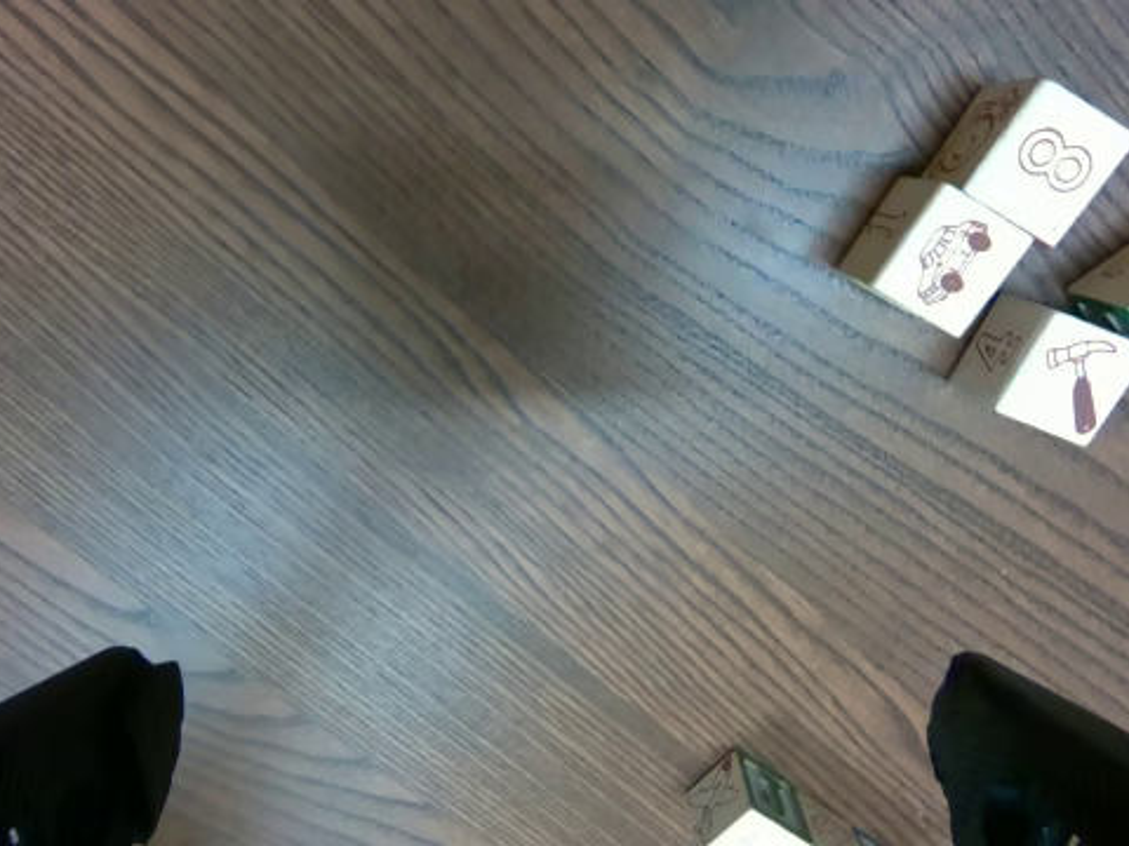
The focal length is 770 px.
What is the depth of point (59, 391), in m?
0.250
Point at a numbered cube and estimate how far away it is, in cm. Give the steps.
Pixel: (1036, 149)
Endpoints: (967, 113), (1092, 196)
Apparent span = √((1092 - 967)² + (196 - 113)²) = 150 px
Physical span ≈ 3.8 cm
Distance = focal length × physical span / apparent span = 770 × 3.8 / 150 = 19.5 cm
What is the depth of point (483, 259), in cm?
23.0
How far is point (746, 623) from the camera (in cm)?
27.1
